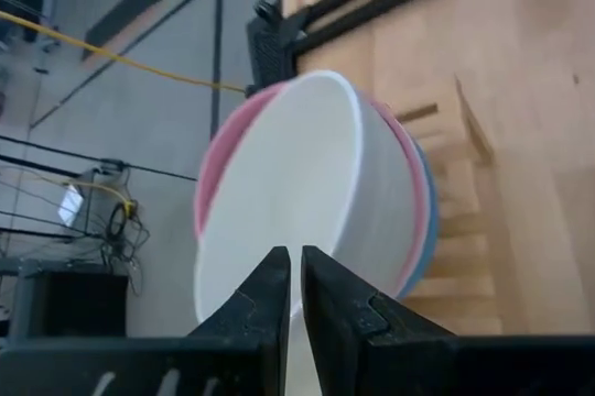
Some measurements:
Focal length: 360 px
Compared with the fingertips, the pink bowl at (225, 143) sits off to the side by 4 cm left.
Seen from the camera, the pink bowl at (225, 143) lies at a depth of 25 cm.
